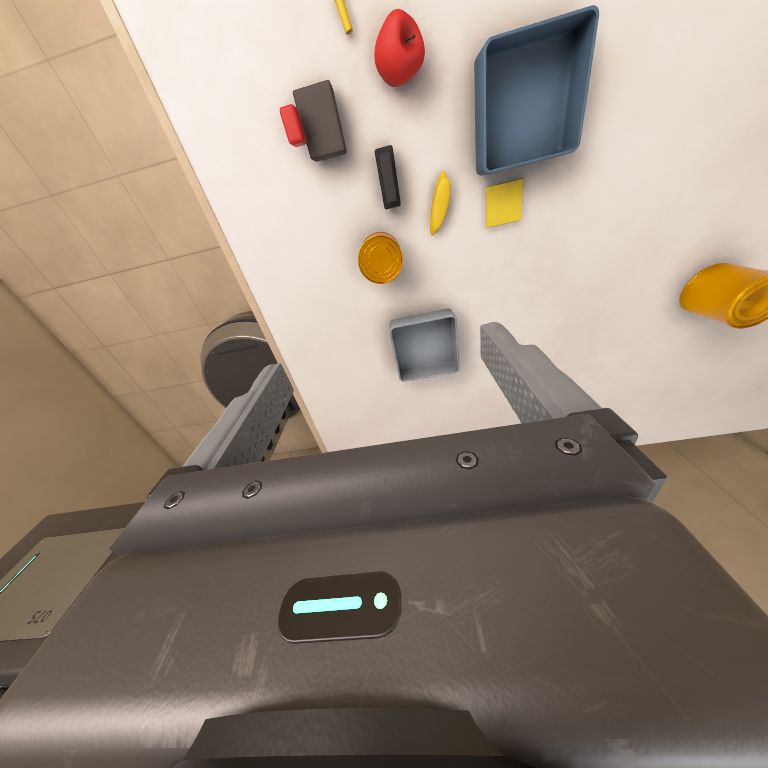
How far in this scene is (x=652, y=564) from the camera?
37 millimetres

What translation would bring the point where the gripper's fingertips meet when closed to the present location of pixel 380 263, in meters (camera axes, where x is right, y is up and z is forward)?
(-0.004, 0.185, 0.292)

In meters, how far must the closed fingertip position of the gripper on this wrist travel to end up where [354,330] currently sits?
0.43

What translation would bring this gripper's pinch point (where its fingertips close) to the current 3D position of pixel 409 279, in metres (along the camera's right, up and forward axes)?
(0.051, 0.185, 0.359)

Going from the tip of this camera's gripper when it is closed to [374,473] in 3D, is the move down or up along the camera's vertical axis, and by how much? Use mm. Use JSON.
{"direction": "down", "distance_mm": 34}

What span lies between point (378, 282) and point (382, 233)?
0.08m

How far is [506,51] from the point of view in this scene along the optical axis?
349mm

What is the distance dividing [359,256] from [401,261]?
6.9 cm

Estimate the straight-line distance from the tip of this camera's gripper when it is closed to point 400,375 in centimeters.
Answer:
43.2

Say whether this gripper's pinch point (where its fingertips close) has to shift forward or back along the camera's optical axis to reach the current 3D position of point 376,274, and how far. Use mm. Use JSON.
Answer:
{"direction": "forward", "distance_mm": 301}

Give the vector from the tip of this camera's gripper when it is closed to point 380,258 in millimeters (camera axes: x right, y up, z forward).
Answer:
(-4, 191, 288)

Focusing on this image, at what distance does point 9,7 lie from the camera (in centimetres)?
79.8

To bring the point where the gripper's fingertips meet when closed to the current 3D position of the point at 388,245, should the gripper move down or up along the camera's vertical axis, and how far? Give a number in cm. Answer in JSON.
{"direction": "up", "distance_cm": 20.7}

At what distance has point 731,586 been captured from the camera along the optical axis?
0.04m

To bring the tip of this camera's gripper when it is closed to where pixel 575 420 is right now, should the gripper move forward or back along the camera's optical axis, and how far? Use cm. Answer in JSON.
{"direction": "back", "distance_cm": 9.1}

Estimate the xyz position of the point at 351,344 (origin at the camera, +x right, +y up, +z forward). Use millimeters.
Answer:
(-71, 86, 587)

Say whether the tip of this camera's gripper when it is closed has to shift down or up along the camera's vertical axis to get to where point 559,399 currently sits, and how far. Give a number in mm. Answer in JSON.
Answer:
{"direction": "down", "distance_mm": 18}

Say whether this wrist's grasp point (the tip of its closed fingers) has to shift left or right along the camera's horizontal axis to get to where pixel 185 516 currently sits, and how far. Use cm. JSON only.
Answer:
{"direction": "left", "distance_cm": 4.3}

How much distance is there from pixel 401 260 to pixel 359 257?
69mm

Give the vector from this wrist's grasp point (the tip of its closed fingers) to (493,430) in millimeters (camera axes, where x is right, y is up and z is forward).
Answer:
(28, -25, -88)
